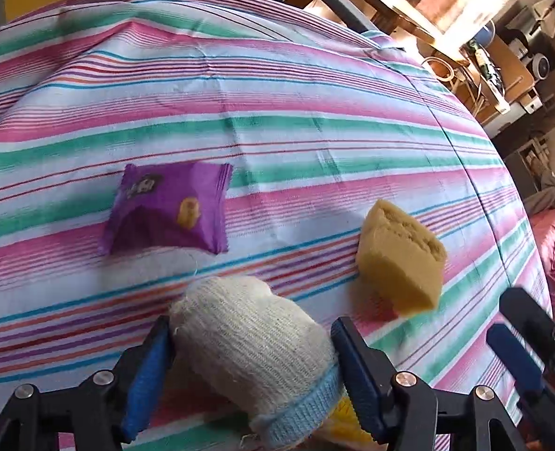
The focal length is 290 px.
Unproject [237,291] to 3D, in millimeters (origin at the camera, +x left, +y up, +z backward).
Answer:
(16, -26, -111)

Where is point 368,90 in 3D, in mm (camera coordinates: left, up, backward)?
(-110, 161, -306)

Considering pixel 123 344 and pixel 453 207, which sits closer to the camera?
pixel 123 344

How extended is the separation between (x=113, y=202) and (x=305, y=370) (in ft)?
0.43

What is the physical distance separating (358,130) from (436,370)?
0.22 meters

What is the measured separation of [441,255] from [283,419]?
167 mm

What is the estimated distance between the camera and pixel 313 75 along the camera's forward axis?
270 mm

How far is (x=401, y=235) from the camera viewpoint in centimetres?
18.4

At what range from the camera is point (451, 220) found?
0.904ft

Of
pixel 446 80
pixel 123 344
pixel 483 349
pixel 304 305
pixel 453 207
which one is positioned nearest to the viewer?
pixel 123 344

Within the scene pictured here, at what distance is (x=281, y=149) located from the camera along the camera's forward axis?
0.21 metres

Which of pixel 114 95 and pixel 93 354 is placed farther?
pixel 114 95

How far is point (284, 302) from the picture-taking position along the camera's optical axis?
11.6 cm

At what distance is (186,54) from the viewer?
0.21 meters

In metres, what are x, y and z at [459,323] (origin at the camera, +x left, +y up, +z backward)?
(-0.172, -0.087, -0.219)

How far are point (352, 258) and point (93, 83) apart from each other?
0.23m

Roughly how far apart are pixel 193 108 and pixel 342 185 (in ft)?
0.41

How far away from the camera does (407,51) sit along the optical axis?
492mm

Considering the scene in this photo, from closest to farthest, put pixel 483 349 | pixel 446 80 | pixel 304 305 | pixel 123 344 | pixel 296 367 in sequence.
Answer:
1. pixel 296 367
2. pixel 123 344
3. pixel 304 305
4. pixel 483 349
5. pixel 446 80

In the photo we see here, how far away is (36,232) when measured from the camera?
0.12 metres

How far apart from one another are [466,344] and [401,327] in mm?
100

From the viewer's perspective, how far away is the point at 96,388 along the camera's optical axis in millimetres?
62

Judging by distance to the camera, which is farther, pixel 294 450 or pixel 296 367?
pixel 294 450
